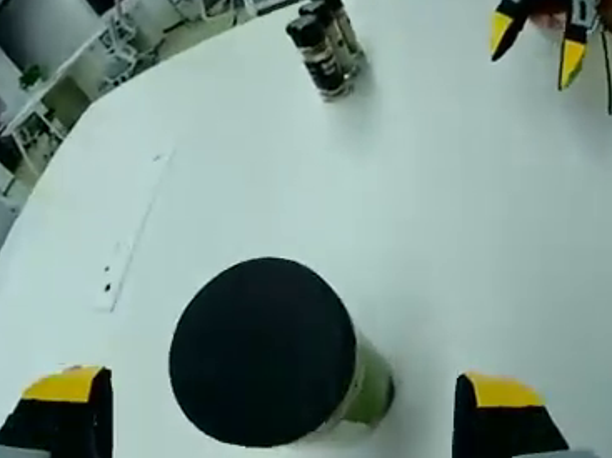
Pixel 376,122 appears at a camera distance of 36 centimetres.
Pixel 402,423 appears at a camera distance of 20 centimetres.
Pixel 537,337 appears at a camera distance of 19 centimetres.
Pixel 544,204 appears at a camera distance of 24 centimetres.
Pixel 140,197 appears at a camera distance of 47 centimetres.
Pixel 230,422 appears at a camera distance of 12 centimetres.
